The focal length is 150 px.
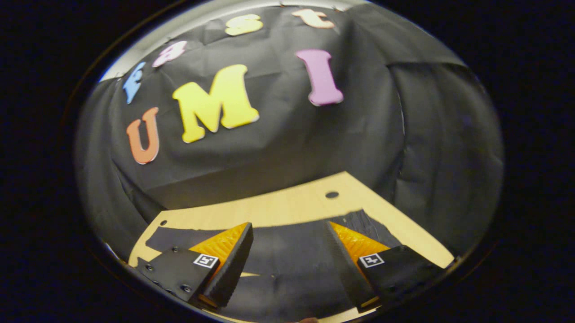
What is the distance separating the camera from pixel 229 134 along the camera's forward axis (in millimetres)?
566

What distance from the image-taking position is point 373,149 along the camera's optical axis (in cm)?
64.9

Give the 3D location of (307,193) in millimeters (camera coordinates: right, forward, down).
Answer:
(77, 581, 129)

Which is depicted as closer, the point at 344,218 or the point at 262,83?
the point at 344,218

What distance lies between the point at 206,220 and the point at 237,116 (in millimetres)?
530

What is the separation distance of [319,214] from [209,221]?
1.508ft

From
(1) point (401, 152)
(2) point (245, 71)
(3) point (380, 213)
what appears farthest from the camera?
(1) point (401, 152)

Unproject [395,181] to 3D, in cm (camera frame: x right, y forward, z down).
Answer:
(70.6, 77.6, 11.8)

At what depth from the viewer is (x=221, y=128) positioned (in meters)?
0.556

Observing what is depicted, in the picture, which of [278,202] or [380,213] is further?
[278,202]

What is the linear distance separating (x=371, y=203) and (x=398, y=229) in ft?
0.472

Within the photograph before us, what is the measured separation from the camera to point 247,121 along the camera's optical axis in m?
0.554

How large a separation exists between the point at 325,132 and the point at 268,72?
0.382 meters

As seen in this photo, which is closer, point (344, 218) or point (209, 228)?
point (344, 218)

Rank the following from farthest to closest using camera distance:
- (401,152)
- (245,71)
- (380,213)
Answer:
(401,152) > (245,71) > (380,213)

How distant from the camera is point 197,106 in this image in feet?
1.678

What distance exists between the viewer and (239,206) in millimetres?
601

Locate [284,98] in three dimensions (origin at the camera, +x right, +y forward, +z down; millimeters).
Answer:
(-16, 520, -297)

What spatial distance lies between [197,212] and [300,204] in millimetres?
534

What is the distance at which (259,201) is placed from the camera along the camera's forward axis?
60.3cm

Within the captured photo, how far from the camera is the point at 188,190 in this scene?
628mm

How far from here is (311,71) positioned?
47.8 centimetres

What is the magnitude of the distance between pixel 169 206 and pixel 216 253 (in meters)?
0.823
